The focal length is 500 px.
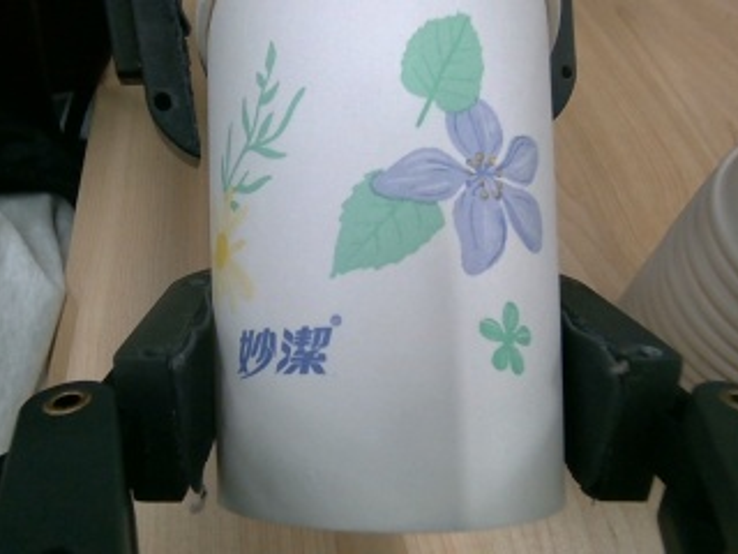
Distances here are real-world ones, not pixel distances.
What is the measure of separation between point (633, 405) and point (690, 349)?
8.6cm

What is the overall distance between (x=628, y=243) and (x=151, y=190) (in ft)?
0.801

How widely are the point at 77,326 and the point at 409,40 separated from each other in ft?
0.722

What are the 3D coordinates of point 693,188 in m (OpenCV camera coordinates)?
(0.157, -0.043, 0.254)

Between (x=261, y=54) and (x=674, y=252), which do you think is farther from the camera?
(x=674, y=252)

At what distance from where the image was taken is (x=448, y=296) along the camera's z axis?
0.068 metres

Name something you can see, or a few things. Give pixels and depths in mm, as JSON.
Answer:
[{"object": "cup", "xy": [386, 287], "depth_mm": 67}]

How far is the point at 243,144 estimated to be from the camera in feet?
0.240

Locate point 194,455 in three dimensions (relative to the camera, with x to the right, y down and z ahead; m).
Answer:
(-0.025, 0.026, 0.071)

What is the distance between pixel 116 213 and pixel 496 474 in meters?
0.255

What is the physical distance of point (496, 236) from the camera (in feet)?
0.232

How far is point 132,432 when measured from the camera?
6.6cm

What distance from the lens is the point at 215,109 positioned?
0.261ft

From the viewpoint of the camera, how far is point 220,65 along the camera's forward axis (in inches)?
3.07

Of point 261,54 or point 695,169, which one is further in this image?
point 695,169

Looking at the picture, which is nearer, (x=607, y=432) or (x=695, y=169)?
(x=607, y=432)

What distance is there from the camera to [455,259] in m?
0.069

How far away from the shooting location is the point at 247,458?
7.3 cm
